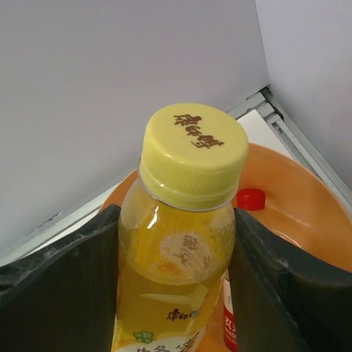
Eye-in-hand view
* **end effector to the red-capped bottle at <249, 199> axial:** 124 mm
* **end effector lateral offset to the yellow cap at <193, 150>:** Right: 6 mm
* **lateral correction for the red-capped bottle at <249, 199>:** Right: 79 mm
